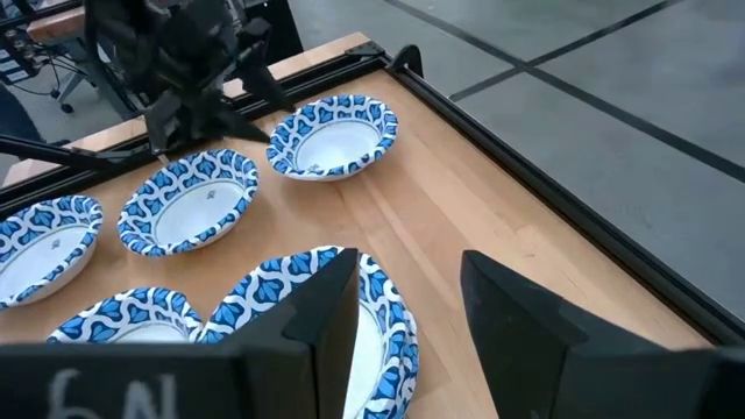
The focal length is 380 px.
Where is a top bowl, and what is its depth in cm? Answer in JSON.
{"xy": [187, 204], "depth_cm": 53.9}
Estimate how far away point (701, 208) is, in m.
1.414
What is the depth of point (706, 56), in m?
2.079
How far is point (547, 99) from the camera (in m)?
2.053
